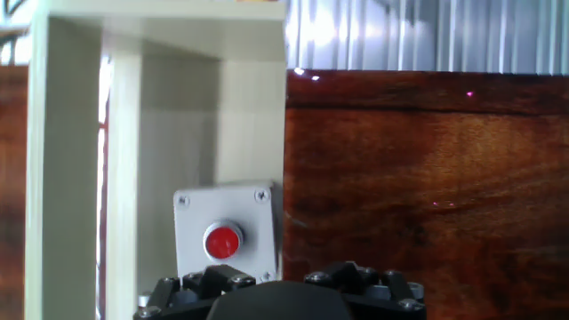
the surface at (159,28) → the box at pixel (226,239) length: 15.7 centimeters
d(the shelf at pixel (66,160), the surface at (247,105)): 15.6 centimeters
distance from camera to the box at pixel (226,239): 28.1 centimeters
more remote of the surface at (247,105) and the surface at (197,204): The surface at (247,105)
